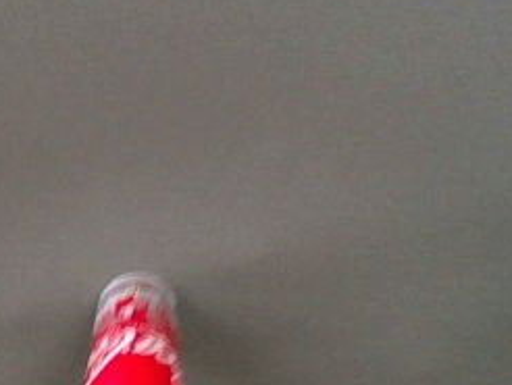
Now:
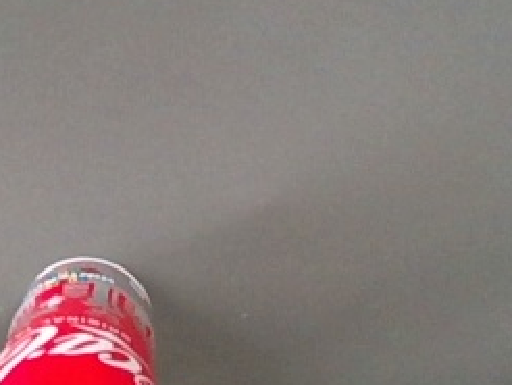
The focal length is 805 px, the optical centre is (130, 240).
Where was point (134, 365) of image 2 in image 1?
[172, 358]
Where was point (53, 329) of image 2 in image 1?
[132, 334]
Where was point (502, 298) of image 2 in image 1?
[390, 326]
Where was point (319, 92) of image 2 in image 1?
[294, 193]
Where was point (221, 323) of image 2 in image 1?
[216, 322]
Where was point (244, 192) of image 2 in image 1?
[240, 247]
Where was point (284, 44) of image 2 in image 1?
[276, 163]
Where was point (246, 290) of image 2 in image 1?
[234, 304]
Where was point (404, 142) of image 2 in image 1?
[342, 228]
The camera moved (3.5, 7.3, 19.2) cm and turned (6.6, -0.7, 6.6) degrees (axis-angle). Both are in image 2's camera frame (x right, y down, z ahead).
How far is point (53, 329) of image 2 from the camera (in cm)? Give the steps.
Match in image 1: (132, 334)
Lens distortion: small
Corrected for the turn = (132, 334) rotated by (-6.6, 0.7, -6.6) degrees = (158, 428)
Parallax in x = 158 - 53 = 105 px
Pixels from centre = 158 - 130 = 28 px
Depth = (focal length * move right - pixels from centre * move ahead) / parallax = (805 * 3.5 - 28 * 19.2) / 105 = (2817.5 - 537.6) / 105 = 2279.9 / 105 = 21.7 cm
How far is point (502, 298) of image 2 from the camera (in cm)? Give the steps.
Match in image 1: (390, 326)
Lens distortion: small
Corrected for the turn = (390, 326) rotated by (-6.6, 0.7, -6.6) degrees = (419, 390)
Parallax in y = 390 - 298 = 92 px
Pixels from centre = 390 - 240 = 150 px
Depth = (focal length * move down - pixels from centre * move ahead) / parallax = (805 * 7.3 - 150 * 19.2) / 92 = (5876.5 - 2880) / 92 = 2996.5 / 92 = 32.6 cm
